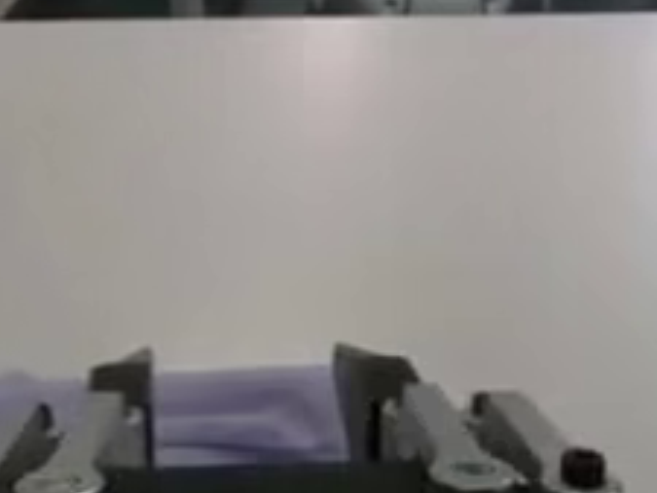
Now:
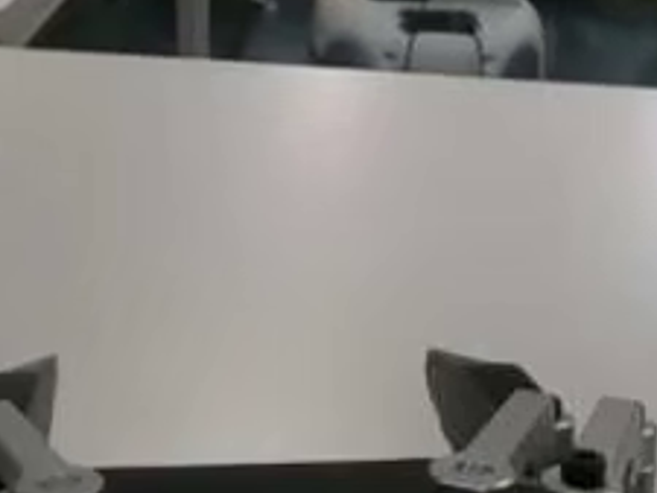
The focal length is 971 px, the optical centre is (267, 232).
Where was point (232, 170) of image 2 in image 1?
[210, 134]
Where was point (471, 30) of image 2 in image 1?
out of view
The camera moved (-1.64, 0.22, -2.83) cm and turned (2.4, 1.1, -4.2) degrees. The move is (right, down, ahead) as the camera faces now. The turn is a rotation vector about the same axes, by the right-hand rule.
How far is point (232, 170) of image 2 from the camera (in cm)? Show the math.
Match in image 1: (210, 134)
Lens distortion: small
Without the rotation = (210, 134) rotated by (-2.4, -1.1, 4.2) degrees = (197, 170)
Parallax in x = 197 - 232 = -35 px
Pixels from centre = 197 - 267 = -70 px
Depth = (focal length · move right - pixels from centre · move ahead) / parallax = (971 · (-1.64) - (-70) · (-2.83)) / (-35) = (-1592.44 - 198.1) / (-35) = -1790.54 / (-35) = 51.2 cm
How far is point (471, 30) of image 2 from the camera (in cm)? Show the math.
Match in image 1: out of view, so can't triangulate
Depth ≈ 222.4 cm
